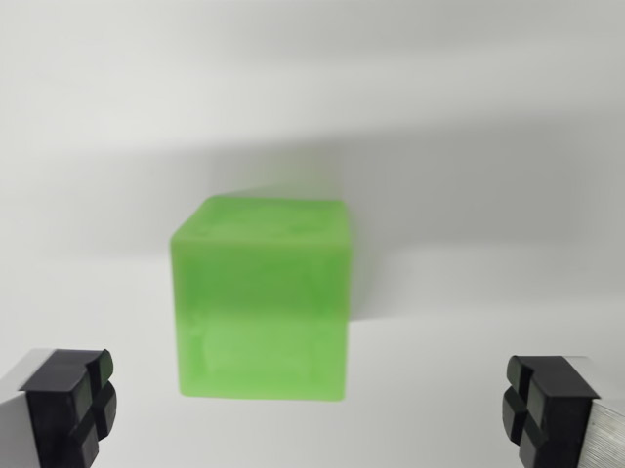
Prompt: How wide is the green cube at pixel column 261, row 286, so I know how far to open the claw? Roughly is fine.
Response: 5 cm

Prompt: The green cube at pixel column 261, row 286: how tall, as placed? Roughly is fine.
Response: 5 cm

